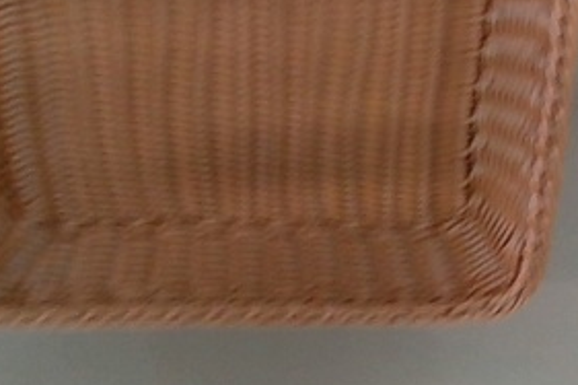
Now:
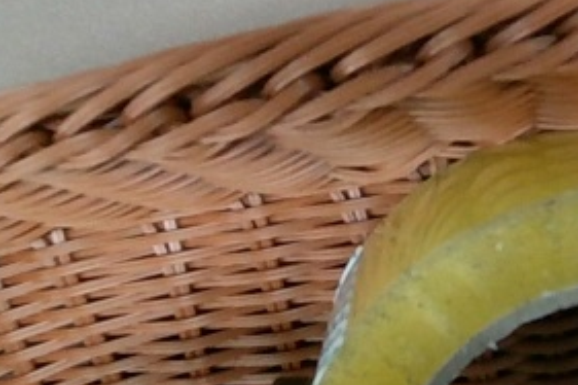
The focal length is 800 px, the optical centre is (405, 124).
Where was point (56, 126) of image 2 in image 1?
out of view
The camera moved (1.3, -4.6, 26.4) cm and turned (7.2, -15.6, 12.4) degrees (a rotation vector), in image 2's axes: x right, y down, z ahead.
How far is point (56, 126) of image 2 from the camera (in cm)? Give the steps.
In image 1: out of view, so can't triangulate
Estimated depth ≈ 12.5 cm
